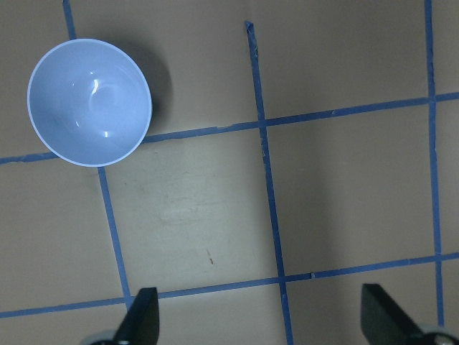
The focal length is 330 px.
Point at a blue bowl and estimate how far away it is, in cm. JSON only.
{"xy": [90, 97], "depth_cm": 45.3}
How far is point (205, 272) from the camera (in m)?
0.506
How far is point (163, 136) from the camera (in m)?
0.472
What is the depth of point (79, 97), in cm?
44.9
